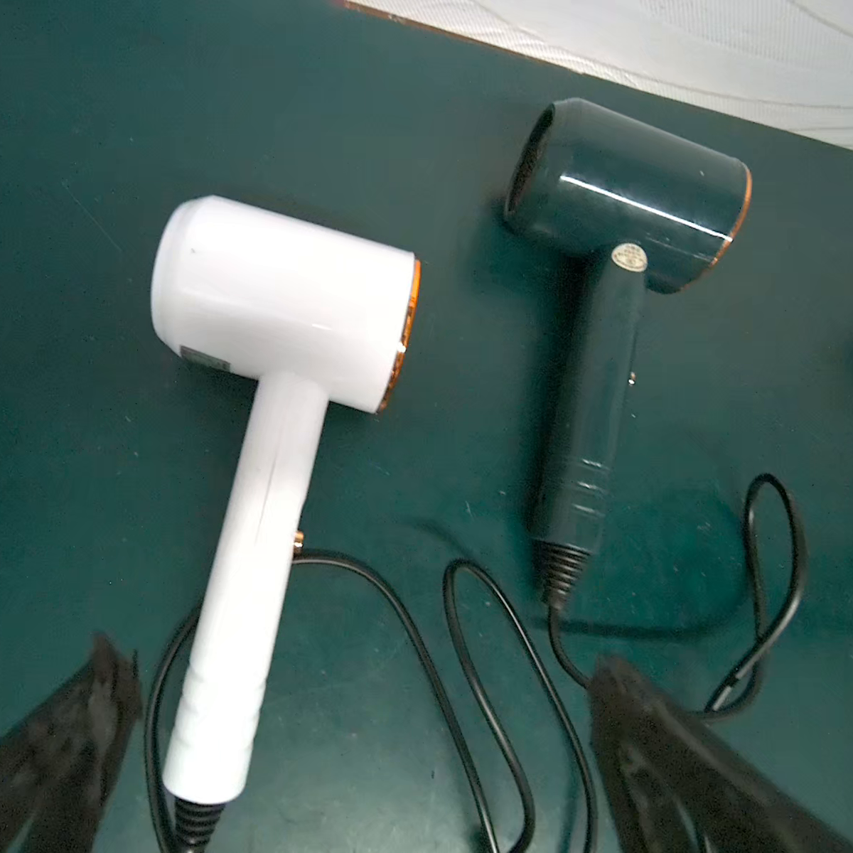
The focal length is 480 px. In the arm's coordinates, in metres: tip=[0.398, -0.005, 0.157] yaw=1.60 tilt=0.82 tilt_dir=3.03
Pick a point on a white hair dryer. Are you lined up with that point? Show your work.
White hair dryer: pixel (283, 300)
Going straight down, the gripper lands at: (312, 628)
Offset right in the picture ≈ -0.021 m
Offset up in the picture ≈ 0.123 m
Picture right, in the arm's axes = (cos(yaw), sin(yaw)) = (cos(1.60), sin(1.60)) = (-0.029, 1.000)
Picture up, in the arm's axes = (-sin(yaw), cos(yaw)) = (-1.000, -0.029)
Move = offset right × picture right + offset up × picture up = -0.021 × (-0.029, 1.000) + 0.123 × (-1.000, -0.029) = (-0.122, -0.025) m
New position = tip + move = (0.398, -0.005) + (-0.122, -0.025) = (0.276, -0.030) m
Distance to move = √((-0.122)² + (-0.025)²) = 0.125 m
Lined up (within 0.02 m)? 0.125 ≥ 0.02, so no
